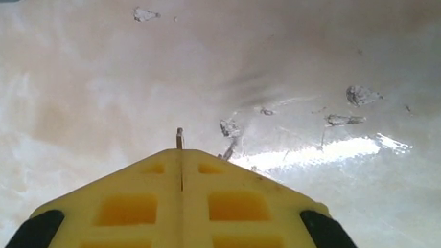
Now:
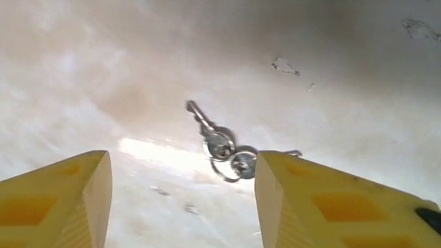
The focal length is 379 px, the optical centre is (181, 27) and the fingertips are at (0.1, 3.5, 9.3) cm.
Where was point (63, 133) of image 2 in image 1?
[22, 176]
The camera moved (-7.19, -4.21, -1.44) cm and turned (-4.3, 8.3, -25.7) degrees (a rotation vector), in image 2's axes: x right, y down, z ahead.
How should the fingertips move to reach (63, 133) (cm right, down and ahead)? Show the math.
In image 1: (22, 176)
Lens distortion: small
With the camera's turn undone = (22, 176) rotated by (4.3, -8.3, 25.7) degrees = (-89, 55)
Disparity in x = -89 − 63 = -152 px
Pixels from centre = -89 − 181 = -270 px
Depth = (focal length × move right − pixels from centre × move ahead) / disparity = (379 × (-7.19) − (-270) × (-1.44)) / (-152) = (-2725.01 − 388.8) / (-152) = -3113.81 / (-152) = 20.5 cm
Right of the camera = (x − centre x) × depth / focal length = (63 − 181) × 20.5 / 379 = -6.4 cm
Down from the camera = (y − centre y) × depth / focal length = (133 − 27) × 20.5 / 379 = 5.7 cm
From the fingertips = (right, down, depth) − fingertips = (-6.4, 5.7, 20.5) − (0.1, 3.5, 9.3) = (-6.5, 2.2, 11.2) cm
Between the fingers? no
